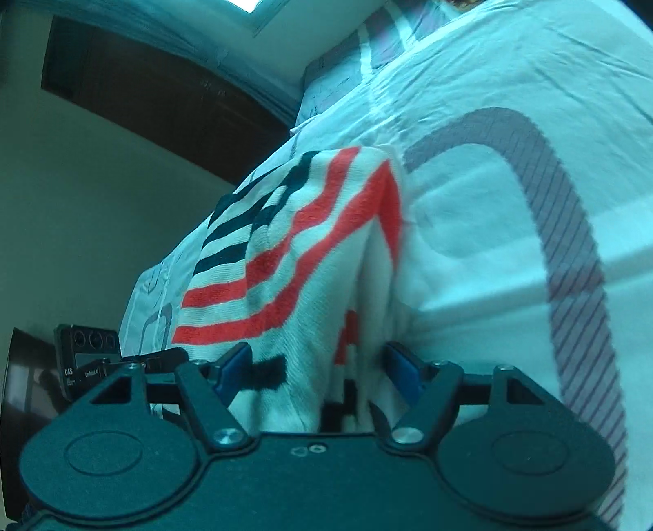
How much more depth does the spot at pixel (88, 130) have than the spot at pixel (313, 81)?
I'd say 32.1 centimeters.

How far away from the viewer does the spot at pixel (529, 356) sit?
The depth is 9.1 centimeters.

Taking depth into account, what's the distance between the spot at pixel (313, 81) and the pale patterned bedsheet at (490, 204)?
It's about 143.5 centimeters.

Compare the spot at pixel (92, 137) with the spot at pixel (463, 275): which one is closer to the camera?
The spot at pixel (463, 275) is the nearer one.

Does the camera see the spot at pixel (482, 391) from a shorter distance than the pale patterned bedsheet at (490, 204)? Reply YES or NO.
YES.

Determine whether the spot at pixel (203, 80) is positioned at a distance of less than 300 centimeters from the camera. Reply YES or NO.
YES.

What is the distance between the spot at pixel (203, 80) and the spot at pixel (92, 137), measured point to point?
It comes to 99.6 centimeters.

